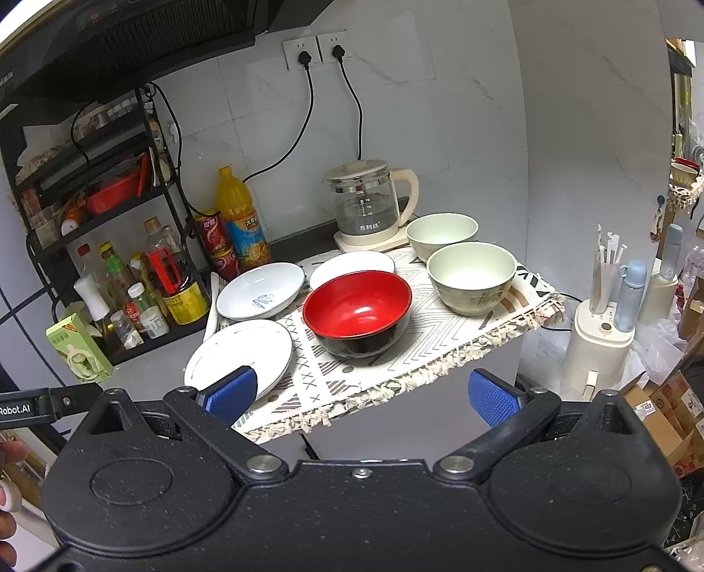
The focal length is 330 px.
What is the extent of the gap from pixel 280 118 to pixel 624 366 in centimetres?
121.1

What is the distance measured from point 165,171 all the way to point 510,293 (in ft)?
2.470

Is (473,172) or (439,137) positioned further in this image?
(473,172)

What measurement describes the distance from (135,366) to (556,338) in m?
1.319

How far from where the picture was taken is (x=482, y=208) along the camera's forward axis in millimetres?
1099

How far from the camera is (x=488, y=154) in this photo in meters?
1.006

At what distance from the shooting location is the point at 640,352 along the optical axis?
2.549 feet

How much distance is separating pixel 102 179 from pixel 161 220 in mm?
211

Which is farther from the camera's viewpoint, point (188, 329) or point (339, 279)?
point (188, 329)

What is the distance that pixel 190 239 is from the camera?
73.7cm

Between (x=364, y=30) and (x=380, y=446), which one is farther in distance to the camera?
(x=364, y=30)

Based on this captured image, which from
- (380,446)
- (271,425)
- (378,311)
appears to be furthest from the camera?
(380,446)

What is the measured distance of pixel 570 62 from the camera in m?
0.686

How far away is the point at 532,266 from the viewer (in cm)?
129.7

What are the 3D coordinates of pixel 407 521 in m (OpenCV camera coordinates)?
(0.007, 0.037, 0.043)

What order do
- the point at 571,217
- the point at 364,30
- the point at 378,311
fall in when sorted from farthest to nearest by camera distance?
1. the point at 571,217
2. the point at 364,30
3. the point at 378,311

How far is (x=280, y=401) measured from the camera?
0.457m

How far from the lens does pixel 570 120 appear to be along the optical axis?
0.817 m

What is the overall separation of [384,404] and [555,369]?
27.75 inches

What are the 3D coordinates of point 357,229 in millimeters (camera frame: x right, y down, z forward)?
(-10, -144, 749)

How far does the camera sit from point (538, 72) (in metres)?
0.823

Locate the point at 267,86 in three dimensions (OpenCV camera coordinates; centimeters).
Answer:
(-23.2, -50.5, 66.8)

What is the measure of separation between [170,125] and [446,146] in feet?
2.593
